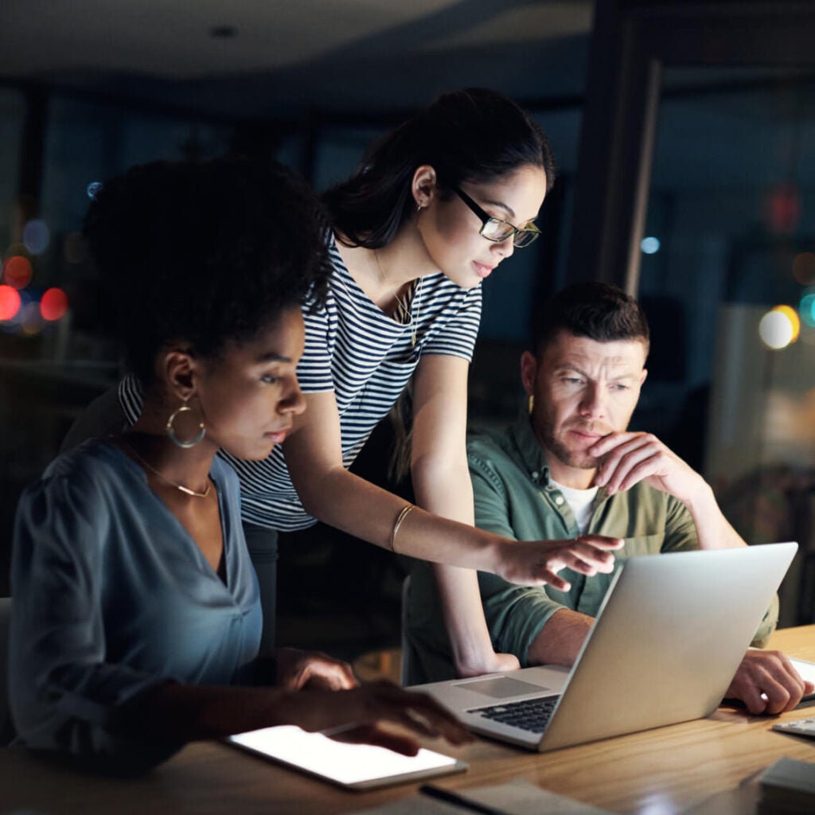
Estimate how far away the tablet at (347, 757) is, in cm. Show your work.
Endpoints: (229, 738), (448, 774)
True size ≈ 22.9 cm
Apparent size = √((448 − 229)² + (774 − 738)²) = 222 px
Focal length ≈ 1160 px
Depth = focal length × true size ÷ apparent size = 1160 × 22.9 ÷ 222 = 119.7 cm
